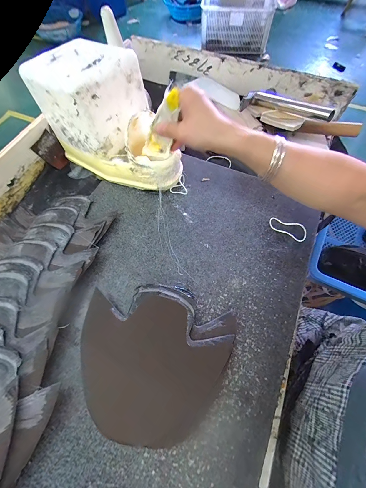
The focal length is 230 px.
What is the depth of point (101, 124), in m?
0.324
